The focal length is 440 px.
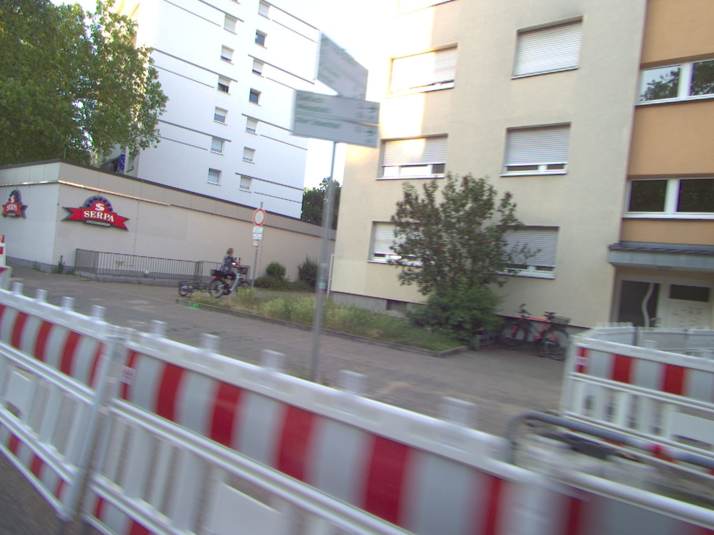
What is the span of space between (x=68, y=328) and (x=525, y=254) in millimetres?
10906

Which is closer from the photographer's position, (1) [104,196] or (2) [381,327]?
(2) [381,327]

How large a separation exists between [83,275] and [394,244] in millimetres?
13605

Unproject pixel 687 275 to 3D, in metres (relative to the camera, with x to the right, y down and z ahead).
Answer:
(8.03, 0.20, 10.92)

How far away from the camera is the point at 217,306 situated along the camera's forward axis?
41.1ft

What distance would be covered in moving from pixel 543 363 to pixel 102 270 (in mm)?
17895

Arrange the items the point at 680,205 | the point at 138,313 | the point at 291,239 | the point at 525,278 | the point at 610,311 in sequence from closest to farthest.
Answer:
the point at 138,313 < the point at 610,311 < the point at 525,278 < the point at 680,205 < the point at 291,239

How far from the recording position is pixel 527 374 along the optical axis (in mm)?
8361

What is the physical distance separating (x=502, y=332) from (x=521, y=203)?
151 inches

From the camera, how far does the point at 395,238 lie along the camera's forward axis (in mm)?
12777

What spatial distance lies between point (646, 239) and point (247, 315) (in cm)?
1032

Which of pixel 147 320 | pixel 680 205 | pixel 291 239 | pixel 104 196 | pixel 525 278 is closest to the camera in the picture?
pixel 147 320

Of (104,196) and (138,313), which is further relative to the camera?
(104,196)

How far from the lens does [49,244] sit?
17.6 m

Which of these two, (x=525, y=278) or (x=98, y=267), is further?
(x=98, y=267)

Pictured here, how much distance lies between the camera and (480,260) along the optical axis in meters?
11.4

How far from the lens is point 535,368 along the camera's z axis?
9.04 m

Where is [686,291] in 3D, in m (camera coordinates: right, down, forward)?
(8.16, 0.59, 11.14)

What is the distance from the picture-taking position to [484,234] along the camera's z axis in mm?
11124

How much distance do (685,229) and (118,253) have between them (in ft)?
67.5

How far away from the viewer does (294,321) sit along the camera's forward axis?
1090cm

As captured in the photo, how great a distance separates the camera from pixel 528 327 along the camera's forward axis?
10855 mm

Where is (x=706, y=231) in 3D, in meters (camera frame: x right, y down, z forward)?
(8.26, -0.81, 10.68)
